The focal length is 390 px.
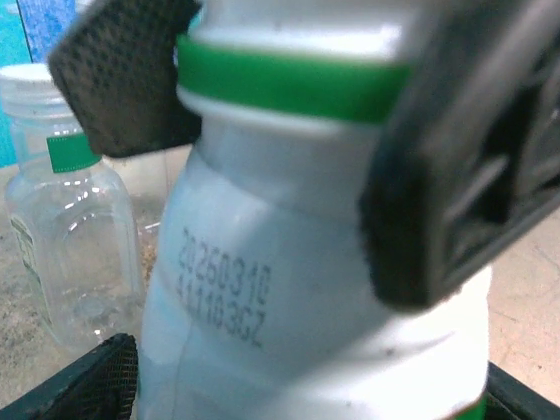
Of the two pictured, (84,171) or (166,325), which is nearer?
(166,325)

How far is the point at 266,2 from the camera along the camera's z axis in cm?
4.7

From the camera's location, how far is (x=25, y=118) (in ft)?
0.585

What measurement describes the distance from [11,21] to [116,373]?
567 mm

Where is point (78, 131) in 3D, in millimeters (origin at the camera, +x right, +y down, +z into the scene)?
(-99, -39, 191)

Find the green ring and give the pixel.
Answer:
[284,81]

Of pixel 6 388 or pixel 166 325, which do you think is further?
pixel 6 388

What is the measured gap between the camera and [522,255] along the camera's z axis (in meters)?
0.365

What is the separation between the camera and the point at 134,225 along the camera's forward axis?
236mm

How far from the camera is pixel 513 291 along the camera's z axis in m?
0.314

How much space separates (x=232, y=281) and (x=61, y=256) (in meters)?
0.184

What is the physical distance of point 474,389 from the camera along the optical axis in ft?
0.203

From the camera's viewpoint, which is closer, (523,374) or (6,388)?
(6,388)

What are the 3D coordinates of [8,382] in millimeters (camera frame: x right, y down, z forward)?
(-153, 97, 214)

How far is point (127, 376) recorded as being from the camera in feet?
0.247

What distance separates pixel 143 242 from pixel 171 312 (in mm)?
304

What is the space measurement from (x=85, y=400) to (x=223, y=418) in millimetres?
26

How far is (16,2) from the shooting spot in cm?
47.7
